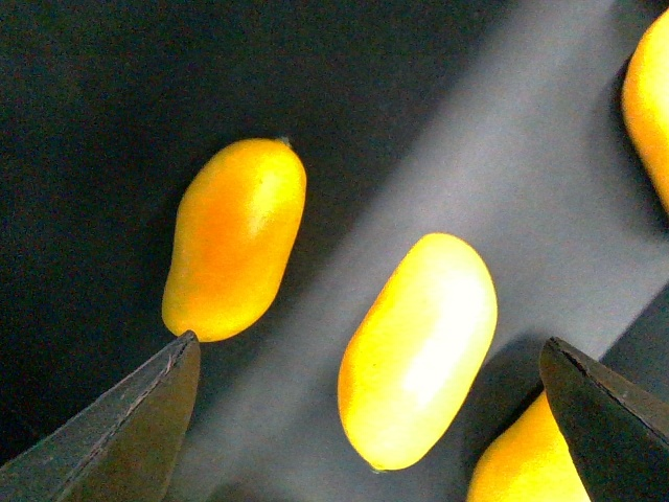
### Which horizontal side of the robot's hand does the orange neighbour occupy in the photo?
Left.

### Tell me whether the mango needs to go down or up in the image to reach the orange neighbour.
Up.

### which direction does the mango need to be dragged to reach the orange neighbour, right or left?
Left.

